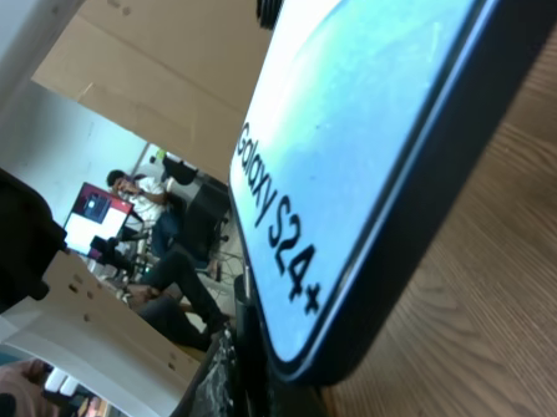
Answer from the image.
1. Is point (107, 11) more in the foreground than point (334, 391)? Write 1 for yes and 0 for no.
0
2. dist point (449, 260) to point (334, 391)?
About 200 millimetres.
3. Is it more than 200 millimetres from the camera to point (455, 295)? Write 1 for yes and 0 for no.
1
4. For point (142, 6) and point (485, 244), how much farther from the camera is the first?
About 360 millimetres.
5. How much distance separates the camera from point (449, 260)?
About 415 millimetres.
